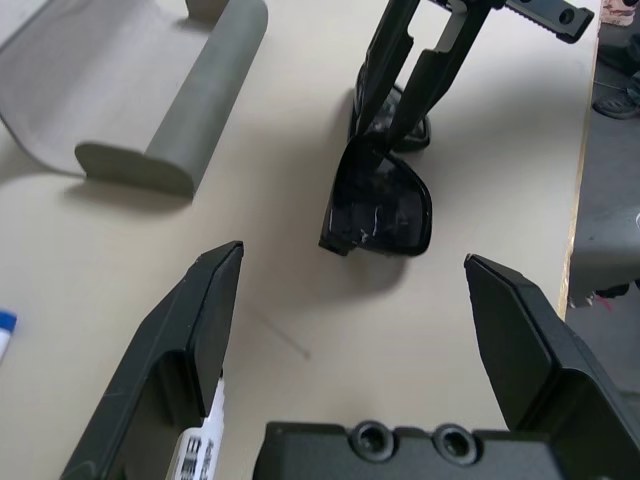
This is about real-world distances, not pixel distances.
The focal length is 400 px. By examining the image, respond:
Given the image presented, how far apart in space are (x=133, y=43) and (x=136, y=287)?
0.180 metres

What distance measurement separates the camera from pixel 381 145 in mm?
211

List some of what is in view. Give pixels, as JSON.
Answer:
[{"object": "grey glasses case", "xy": [150, 111]}]

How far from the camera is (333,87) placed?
0.259 m

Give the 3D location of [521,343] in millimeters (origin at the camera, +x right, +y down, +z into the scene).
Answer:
(46, 23, 89)

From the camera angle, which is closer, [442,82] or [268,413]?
[268,413]

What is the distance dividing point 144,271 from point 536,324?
15.8 cm

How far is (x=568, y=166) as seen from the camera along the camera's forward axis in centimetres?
24.2

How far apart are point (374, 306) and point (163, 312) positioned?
0.112m

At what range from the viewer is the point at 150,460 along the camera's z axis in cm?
7.3

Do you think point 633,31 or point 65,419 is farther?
point 633,31

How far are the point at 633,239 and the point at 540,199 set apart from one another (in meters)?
0.253

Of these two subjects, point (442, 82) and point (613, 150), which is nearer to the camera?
point (442, 82)

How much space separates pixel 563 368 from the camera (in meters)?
0.075

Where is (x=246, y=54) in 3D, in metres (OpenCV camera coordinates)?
(-0.046, -0.118, 0.244)

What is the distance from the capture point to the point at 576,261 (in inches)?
16.07

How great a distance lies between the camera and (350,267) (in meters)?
0.191

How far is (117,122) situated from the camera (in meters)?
0.223
